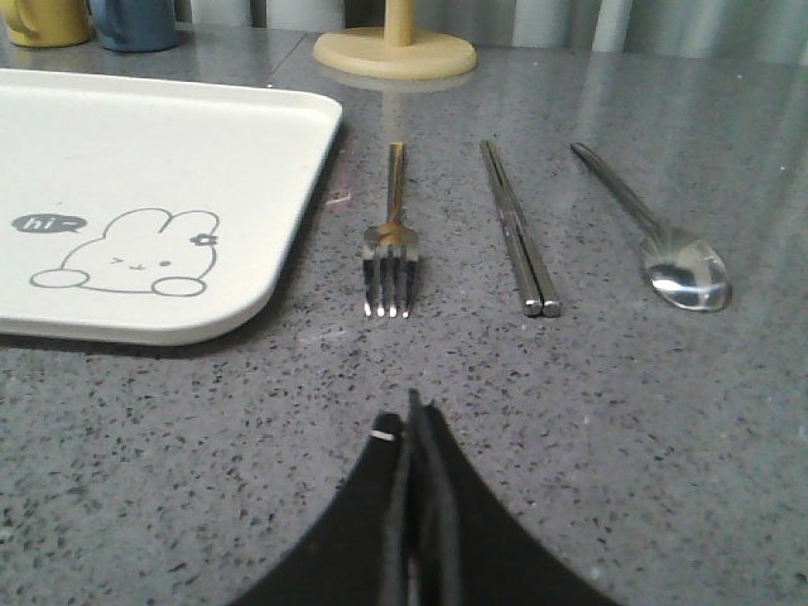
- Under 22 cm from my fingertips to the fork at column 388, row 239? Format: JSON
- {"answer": true}
